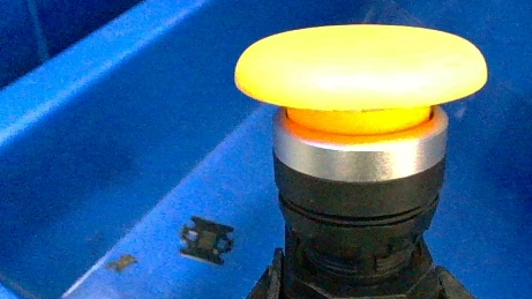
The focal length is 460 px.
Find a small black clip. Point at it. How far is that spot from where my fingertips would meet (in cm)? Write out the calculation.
Where the fingertips would meet: pixel (359, 282), depth ≈ 10.0 cm
Small black clip: pixel (205, 239), depth ≈ 30.6 cm
Forward = object depth - fingertip depth = 30.6 - 10.0 = 20.6 cm
Right of the fingertips ≈ -8.6 cm
Down from the fingertips ≈ 1.8 cm
Straight-line distance = √(forward² + right² + down²) = √(20.6² + (-8.6)² + 1.8²) = 22.4 cm
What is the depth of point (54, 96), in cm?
15.3
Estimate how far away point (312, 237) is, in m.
0.077
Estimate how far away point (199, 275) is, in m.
0.295
